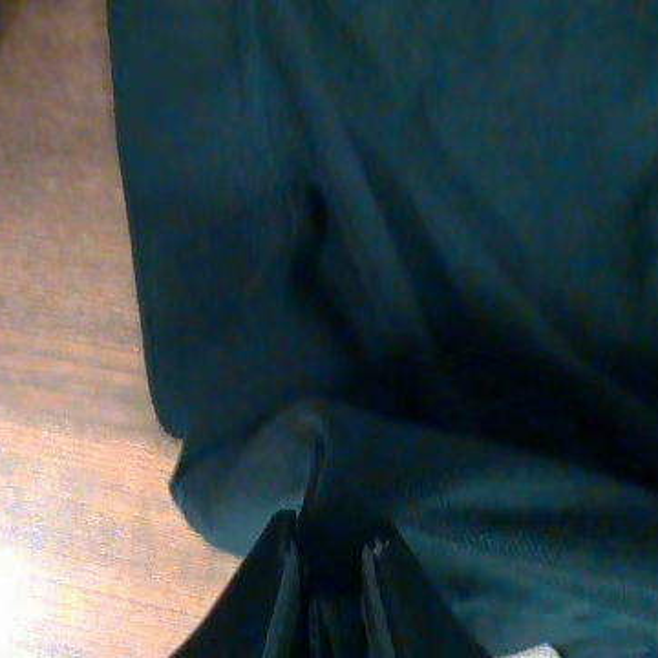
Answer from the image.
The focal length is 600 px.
the black garment at (527, 222) separation from fingertips - 158 mm.
